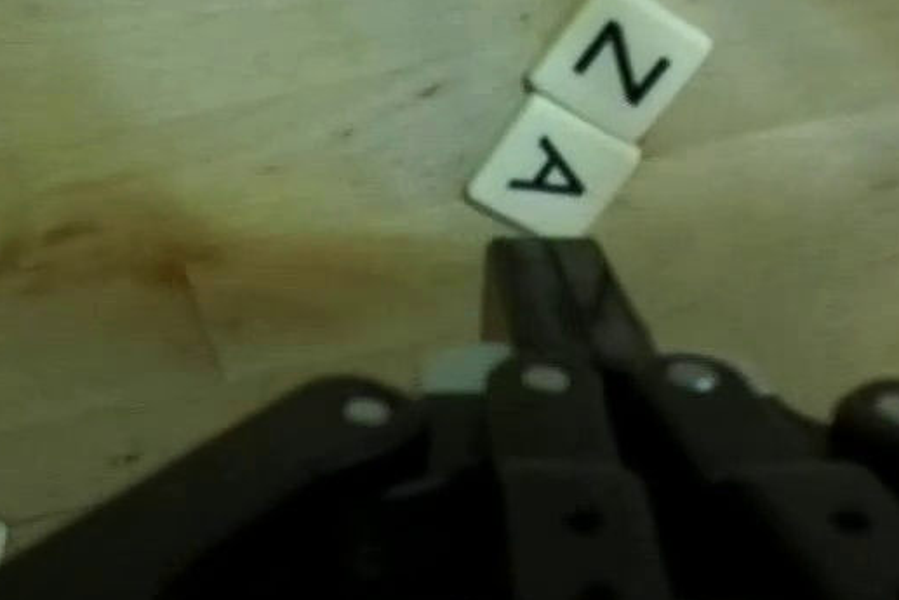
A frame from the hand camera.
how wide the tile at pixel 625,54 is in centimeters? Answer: 1.9
